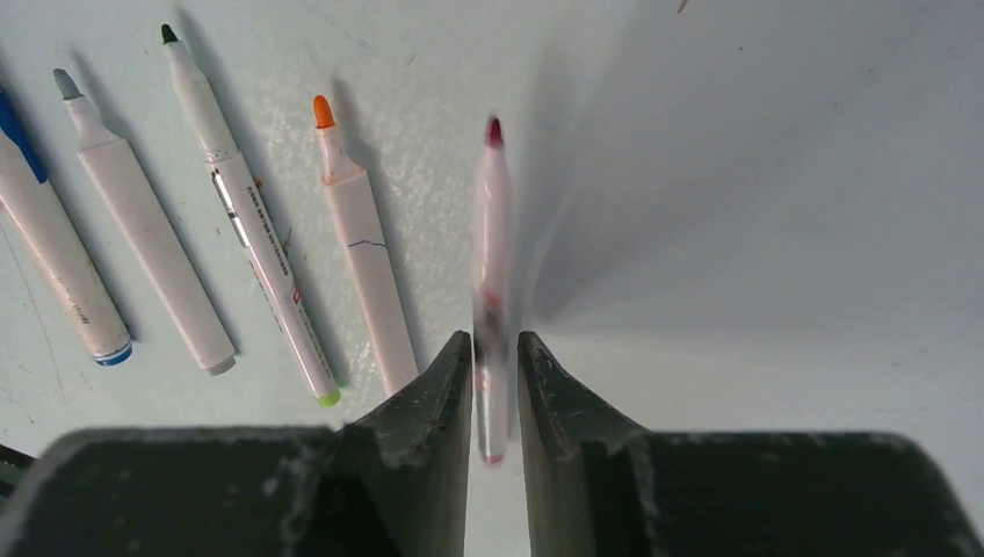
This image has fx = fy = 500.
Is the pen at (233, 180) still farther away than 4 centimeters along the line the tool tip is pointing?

No

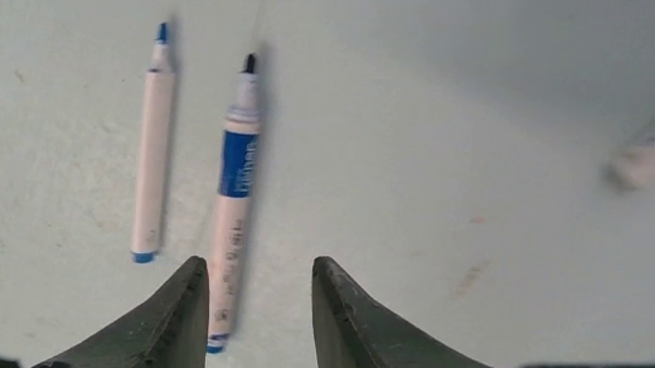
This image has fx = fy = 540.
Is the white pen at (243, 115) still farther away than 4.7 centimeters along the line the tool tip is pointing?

Yes

